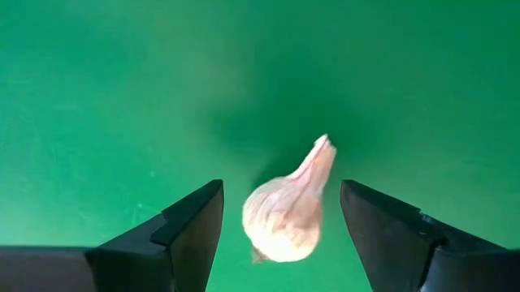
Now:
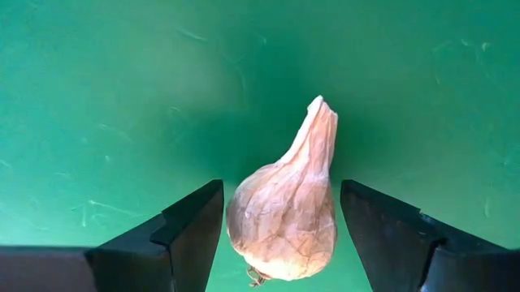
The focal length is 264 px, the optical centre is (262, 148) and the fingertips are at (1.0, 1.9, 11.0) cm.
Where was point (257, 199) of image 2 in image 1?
[269, 201]
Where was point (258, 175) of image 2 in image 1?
[272, 184]
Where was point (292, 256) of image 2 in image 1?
[287, 244]
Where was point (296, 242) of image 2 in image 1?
[291, 235]
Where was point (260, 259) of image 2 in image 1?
[263, 244]
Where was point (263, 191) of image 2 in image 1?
[274, 196]
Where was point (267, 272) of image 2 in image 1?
[267, 253]
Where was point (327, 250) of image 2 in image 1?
[312, 243]
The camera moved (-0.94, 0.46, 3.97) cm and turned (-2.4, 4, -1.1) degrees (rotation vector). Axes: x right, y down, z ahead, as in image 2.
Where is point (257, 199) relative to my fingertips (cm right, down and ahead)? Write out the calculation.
Match in image 1: (269, 201)
Lens distortion: small
With the camera's turn undone = (269, 201) rotated by (2.4, -4, 1.1) degrees = (250, 190)
Shift in y = 190 - 199 = -9 px, too small to triangulate
Estimated depth ≈ 9.9 cm
Right of the camera = (x - centre x) · depth / focal length = (257 - 262) · 9.9 / 264 = -0.2 cm
Down from the camera = (y - centre y) · depth / focal length = (199 - 148) · 9.9 / 264 = 1.9 cm
From the fingertips = (right, down, depth) - fingertips = (-0.2, 1.9, 9.9) - (1.0, 1.9, 11.0) = (-1.2, 0.0, -1.1) cm
Is that point where the fingertips would close? yes
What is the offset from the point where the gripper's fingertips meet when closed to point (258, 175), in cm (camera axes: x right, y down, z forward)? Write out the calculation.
Match in image 1: (272, 184)
Lens distortion: small
With the camera's turn undone = (272, 184) rotated by (2.4, -4, 1.1) degrees = (253, 173)
Shift in x = 253 - 258 = -5 px, too small to triangulate
Estimated depth ≈ 10.5 cm
Right of the camera = (x - centre x) · depth / focal length = (258 - 262) · 10.5 / 264 = -0.2 cm
Down from the camera = (y - centre y) · depth / focal length = (175 - 148) · 10.5 / 264 = 1.1 cm
From the fingertips = (right, down, depth) - fingertips = (-0.2, 1.1, 10.5) - (1.0, 1.9, 11.0) = (-1.2, -0.8, -0.5) cm
Is that point where the fingertips would close? yes
